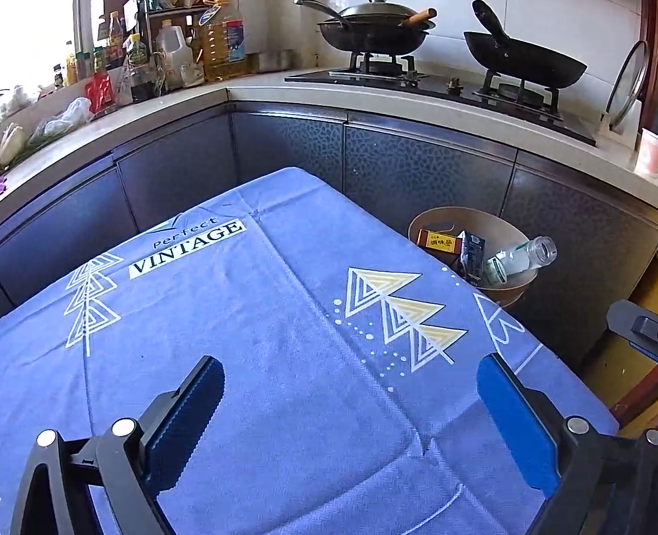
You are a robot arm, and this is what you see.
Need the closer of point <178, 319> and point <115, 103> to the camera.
point <178, 319>
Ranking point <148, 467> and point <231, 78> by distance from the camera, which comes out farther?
point <231, 78>
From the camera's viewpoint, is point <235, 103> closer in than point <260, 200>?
no
